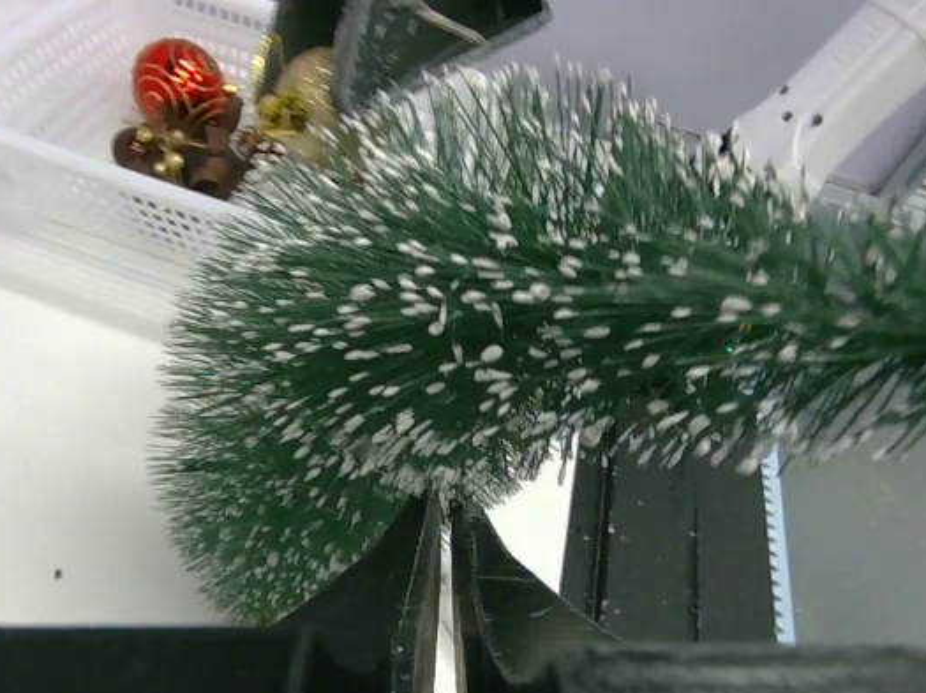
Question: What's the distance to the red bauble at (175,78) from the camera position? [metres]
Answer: Roughly 0.559 metres

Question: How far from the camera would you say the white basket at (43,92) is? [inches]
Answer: Roughly 21.0 inches

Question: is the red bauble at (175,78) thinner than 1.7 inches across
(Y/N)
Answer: N

